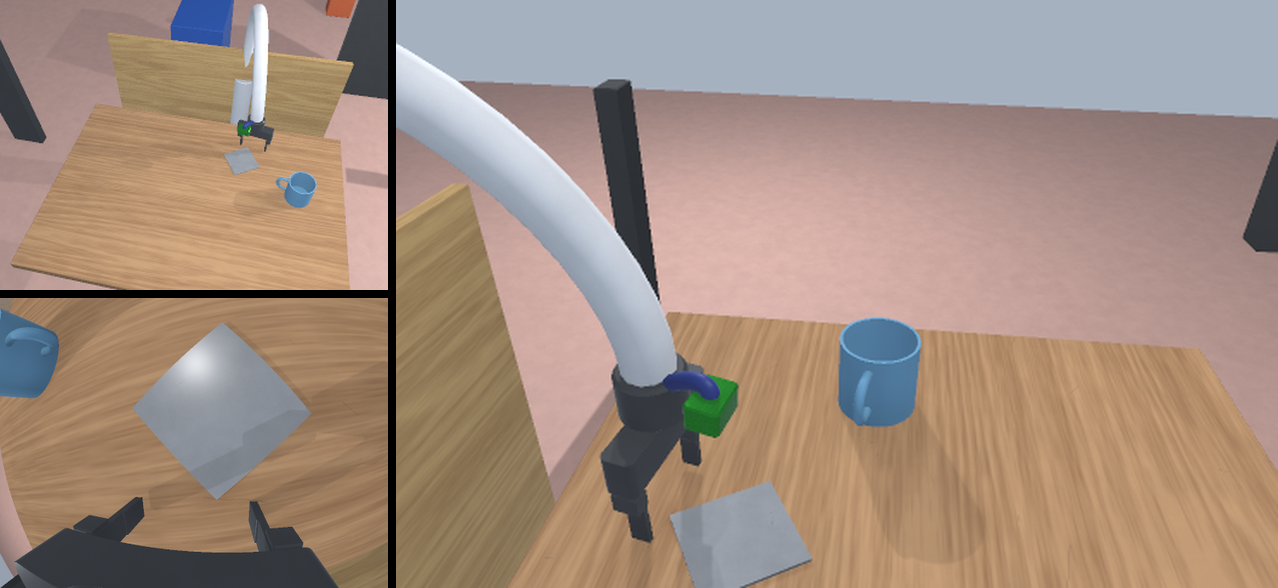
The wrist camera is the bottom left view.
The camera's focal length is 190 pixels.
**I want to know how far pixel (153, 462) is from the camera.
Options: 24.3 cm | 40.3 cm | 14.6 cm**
14.6 cm

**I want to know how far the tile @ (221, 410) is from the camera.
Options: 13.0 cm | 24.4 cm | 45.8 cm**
13.0 cm

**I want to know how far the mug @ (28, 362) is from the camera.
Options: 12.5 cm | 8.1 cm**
12.5 cm

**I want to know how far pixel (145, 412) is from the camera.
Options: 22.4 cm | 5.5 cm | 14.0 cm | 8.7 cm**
14.0 cm

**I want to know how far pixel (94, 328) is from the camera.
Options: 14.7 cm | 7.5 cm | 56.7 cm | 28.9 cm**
14.7 cm

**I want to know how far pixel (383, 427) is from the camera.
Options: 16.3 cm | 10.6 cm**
10.6 cm

